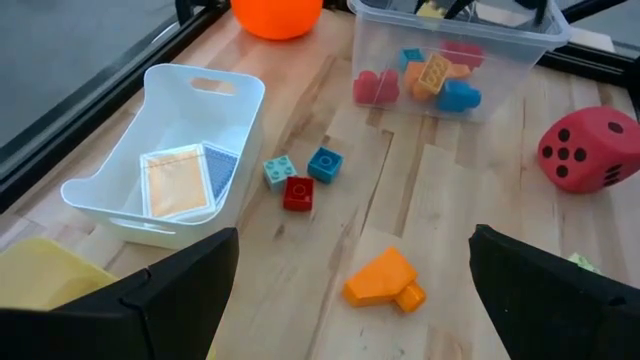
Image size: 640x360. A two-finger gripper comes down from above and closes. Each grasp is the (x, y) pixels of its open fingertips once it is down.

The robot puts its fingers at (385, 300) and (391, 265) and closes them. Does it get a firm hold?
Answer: No

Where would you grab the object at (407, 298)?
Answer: [[352, 266], [418, 327]]

